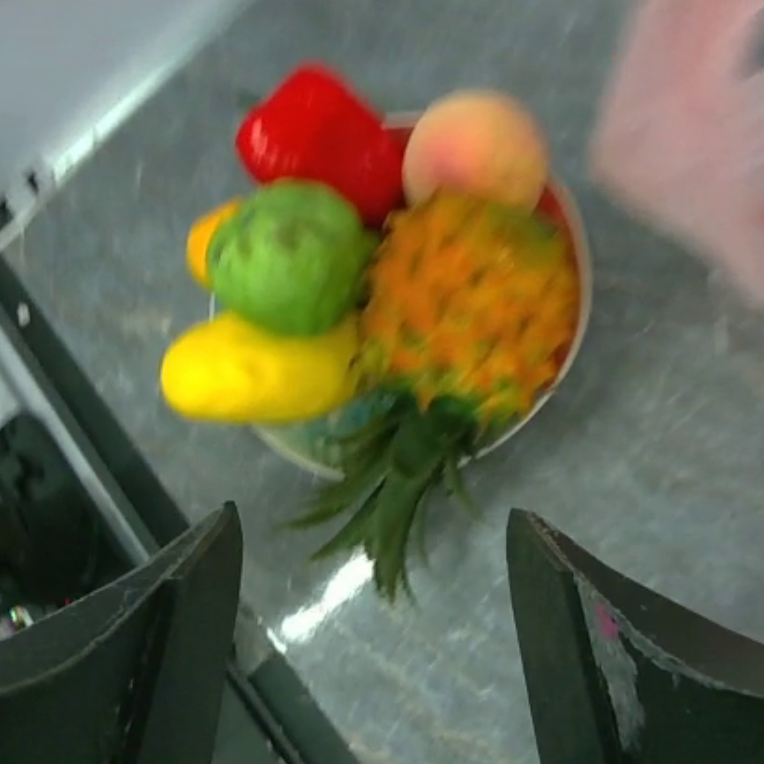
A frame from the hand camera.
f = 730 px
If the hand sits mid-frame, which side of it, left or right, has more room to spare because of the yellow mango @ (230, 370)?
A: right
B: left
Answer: A
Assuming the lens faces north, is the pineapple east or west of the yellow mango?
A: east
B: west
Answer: A
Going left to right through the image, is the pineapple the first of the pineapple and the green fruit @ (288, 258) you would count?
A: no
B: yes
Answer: A
